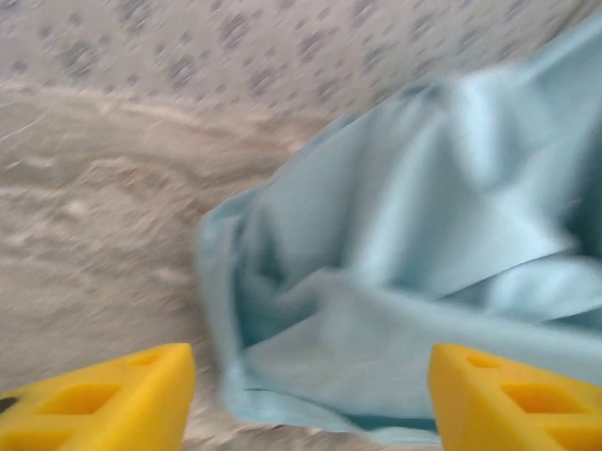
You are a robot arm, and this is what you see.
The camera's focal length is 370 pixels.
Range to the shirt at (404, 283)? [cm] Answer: That's 16.5 cm.
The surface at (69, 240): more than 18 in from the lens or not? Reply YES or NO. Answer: NO
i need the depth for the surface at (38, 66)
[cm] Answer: 41.4 cm, roughly.
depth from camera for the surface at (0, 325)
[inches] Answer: It's roughly 10.3 in from the lens.
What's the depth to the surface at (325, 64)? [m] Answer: 0.559 m from the camera.
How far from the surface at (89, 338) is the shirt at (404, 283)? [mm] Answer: 244 mm or so.
